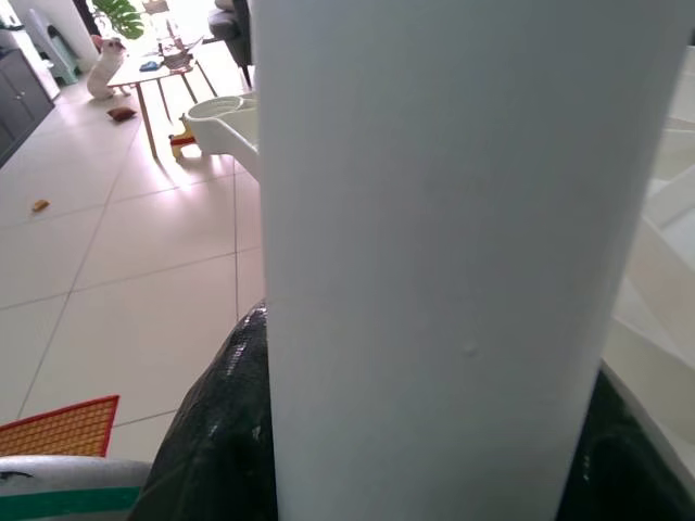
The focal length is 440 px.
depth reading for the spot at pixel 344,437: 6 cm
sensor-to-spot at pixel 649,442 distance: 6 cm
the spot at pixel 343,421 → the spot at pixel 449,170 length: 3 cm
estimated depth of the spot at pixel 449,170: 5 cm
